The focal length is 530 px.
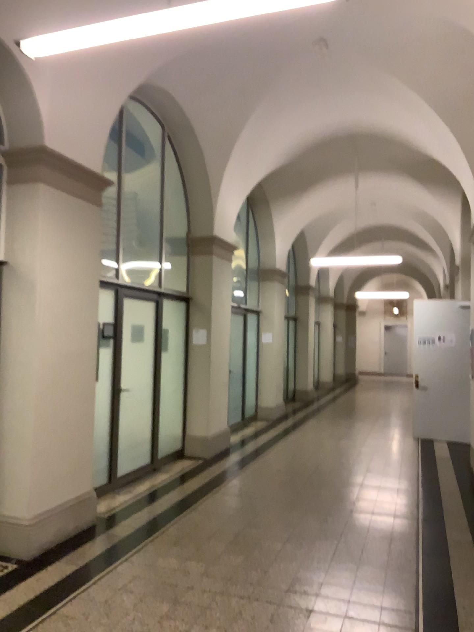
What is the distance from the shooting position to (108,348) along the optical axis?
4.88 metres

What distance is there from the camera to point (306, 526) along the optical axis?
449cm

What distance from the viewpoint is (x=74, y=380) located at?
4.37 meters

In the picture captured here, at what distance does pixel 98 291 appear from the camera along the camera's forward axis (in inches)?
188

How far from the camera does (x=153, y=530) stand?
4207 mm

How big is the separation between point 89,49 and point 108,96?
0.47 meters

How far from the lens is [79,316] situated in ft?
14.5

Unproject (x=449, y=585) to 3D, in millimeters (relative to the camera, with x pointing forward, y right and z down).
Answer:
(3541, 1426, 1846)

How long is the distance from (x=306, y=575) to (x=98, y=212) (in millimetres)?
3411

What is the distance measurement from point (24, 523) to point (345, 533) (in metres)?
2.50

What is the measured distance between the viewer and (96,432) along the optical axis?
4.80m

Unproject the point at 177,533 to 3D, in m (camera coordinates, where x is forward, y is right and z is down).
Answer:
(4.18, -0.46, 1.77)

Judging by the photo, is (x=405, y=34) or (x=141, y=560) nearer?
(x=141, y=560)

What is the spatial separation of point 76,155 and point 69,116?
312 mm

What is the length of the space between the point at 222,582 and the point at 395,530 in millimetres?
1628

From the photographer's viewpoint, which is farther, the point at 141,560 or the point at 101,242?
the point at 101,242

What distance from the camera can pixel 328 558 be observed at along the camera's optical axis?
3896 millimetres

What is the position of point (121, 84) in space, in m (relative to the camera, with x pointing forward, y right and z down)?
(4.73, -1.03, -2.01)

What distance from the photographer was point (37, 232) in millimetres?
4074

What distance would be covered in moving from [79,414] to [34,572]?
124 cm
